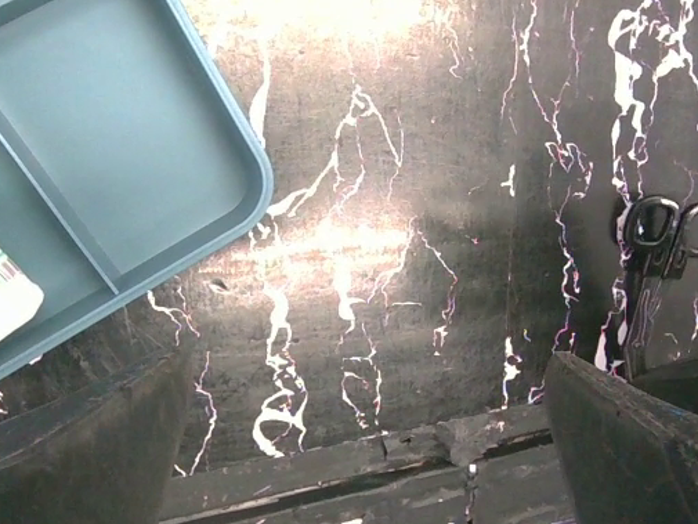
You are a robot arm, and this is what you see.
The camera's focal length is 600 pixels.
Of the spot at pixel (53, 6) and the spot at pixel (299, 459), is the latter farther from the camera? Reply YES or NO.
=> YES
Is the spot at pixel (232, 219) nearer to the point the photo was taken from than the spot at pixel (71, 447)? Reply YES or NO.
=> NO
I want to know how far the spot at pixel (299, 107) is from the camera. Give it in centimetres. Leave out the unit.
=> 26.8
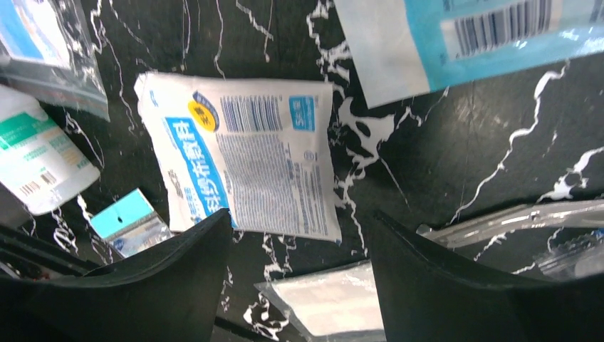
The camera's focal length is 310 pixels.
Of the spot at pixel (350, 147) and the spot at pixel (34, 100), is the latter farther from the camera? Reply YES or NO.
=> YES
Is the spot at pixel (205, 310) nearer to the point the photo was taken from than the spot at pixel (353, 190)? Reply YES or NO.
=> YES
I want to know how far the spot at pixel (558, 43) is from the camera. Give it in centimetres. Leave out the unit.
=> 10.1
